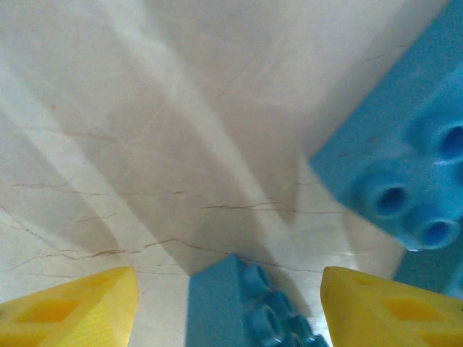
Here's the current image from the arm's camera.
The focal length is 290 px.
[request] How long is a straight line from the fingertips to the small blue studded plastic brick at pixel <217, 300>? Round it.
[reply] 1 cm.
